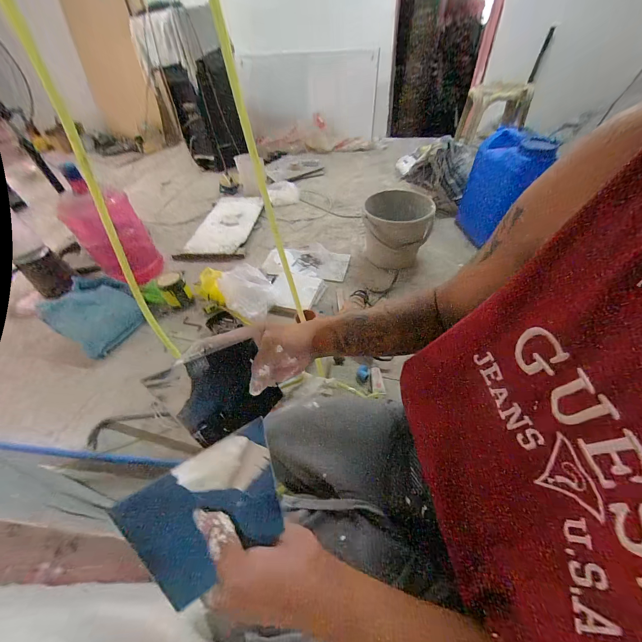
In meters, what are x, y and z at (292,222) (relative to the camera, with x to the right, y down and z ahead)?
(-0.152, -0.532, 1.481)

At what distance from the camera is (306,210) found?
1550 millimetres

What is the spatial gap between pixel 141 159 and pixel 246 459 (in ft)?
8.800

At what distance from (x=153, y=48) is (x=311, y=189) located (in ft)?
3.419

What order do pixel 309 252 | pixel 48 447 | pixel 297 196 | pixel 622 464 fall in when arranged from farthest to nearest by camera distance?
pixel 297 196
pixel 309 252
pixel 48 447
pixel 622 464

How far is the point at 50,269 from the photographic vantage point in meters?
1.166

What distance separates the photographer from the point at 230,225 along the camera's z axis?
144.7 cm

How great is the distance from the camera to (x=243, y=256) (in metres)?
1.283

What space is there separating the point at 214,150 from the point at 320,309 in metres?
1.460

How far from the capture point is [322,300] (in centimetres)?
109.0

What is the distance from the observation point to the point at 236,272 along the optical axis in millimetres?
1040

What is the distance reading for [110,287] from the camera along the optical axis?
3.370 feet

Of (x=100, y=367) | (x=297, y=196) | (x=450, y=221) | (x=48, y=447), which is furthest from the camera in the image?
(x=297, y=196)

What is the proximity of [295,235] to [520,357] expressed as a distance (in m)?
1.294

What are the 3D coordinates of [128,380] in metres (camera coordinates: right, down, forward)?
(-0.629, 0.194, 0.897)

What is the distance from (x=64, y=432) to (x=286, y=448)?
750mm

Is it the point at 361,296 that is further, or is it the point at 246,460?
the point at 361,296

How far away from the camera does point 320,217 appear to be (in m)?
1.511

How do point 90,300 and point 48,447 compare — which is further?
point 90,300

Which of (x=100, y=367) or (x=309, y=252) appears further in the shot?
(x=309, y=252)

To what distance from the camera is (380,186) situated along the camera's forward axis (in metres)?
1.813

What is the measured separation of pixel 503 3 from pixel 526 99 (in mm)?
555

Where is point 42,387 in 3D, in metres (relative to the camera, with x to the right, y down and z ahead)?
(-0.920, 0.221, 0.905)
